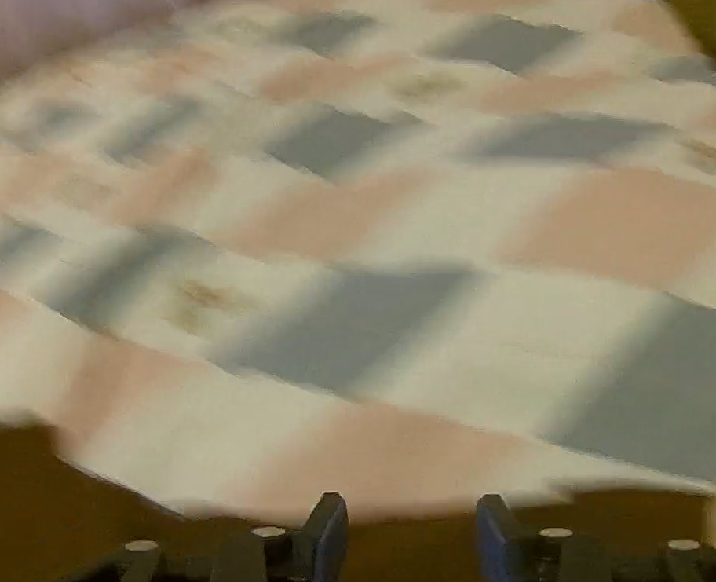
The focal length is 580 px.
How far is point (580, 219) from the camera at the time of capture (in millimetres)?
426

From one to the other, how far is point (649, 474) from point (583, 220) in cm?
19.6

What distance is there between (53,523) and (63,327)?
198 mm

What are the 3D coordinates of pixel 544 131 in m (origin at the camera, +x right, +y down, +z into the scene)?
(0.172, -0.154, 0.524)

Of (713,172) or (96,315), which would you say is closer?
(713,172)

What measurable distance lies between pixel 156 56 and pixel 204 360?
23.23 inches

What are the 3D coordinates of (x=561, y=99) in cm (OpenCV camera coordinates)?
(21.3, -21.1, 58.4)

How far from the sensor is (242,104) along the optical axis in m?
0.70

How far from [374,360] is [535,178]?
201 millimetres

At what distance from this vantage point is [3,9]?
1323 mm

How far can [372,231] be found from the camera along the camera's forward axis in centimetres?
52.0

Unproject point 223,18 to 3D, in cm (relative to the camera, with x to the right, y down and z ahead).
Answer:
(-22.2, -44.1, 86.0)

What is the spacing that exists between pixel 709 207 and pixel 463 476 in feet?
0.93

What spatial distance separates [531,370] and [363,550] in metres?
0.17

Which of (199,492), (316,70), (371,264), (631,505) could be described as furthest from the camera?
(316,70)

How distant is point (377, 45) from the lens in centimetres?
75.4

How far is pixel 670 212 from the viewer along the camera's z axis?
408mm

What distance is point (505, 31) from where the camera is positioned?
72.0cm

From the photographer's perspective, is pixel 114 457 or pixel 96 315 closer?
pixel 114 457

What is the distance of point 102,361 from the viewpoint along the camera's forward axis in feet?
1.59

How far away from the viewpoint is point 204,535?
365 mm

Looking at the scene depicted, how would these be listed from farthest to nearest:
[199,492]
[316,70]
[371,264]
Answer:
[316,70] → [371,264] → [199,492]

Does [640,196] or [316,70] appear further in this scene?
[316,70]
